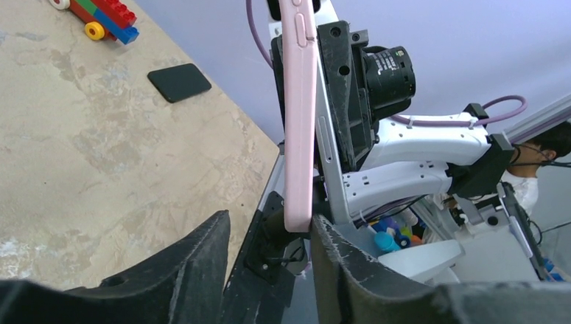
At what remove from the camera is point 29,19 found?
0.47 m

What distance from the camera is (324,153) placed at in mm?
185

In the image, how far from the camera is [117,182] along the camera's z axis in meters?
0.43

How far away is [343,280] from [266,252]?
503mm

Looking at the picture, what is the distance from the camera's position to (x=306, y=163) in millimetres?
129

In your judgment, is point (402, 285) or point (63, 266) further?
point (63, 266)

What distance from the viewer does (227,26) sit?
70.0cm

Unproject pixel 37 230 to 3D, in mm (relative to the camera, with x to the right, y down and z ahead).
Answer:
(-267, 74, 335)

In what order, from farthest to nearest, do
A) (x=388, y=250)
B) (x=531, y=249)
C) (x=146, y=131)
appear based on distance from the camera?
(x=388, y=250) > (x=531, y=249) > (x=146, y=131)

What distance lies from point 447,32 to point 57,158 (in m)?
0.70

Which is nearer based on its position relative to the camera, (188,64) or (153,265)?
(153,265)

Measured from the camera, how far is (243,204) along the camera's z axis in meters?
0.60

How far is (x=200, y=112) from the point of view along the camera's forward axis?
2.140ft

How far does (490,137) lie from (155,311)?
48.9 centimetres

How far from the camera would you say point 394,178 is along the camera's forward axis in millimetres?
500

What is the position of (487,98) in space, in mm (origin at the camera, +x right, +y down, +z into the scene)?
(436, -137, 678)

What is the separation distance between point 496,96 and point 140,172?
717mm

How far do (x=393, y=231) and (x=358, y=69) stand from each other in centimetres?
79.5

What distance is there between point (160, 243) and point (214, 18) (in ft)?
1.64

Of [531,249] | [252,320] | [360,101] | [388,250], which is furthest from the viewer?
[388,250]

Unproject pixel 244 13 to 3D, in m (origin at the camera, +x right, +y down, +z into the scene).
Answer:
(-0.088, -0.317, 0.679)

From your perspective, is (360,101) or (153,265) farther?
(360,101)

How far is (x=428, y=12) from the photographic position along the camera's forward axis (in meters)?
0.62
